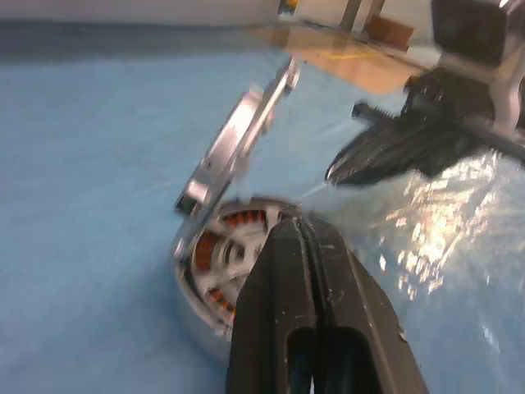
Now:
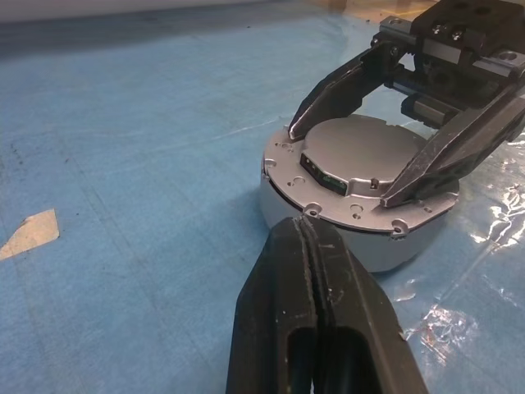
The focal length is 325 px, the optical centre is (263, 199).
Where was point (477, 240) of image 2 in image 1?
hidden
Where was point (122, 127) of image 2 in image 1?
[23, 175]
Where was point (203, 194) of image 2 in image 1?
[111, 271]
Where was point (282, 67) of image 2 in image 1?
[216, 109]
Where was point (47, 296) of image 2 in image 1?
out of view
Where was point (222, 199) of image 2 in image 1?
[132, 278]
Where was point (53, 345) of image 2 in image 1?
out of view
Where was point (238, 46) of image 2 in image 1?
[172, 78]
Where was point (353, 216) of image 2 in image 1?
hidden
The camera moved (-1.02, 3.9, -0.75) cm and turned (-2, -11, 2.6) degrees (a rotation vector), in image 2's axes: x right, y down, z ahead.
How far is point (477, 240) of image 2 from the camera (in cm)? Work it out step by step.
Same point in image 1: hidden, so can't triangulate
Depth by eye: about 18.7 cm
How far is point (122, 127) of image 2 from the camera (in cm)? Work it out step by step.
Same point in image 1: (23, 175)
Lens distortion: too large to triangulate
Depth by eye: about 25.4 cm
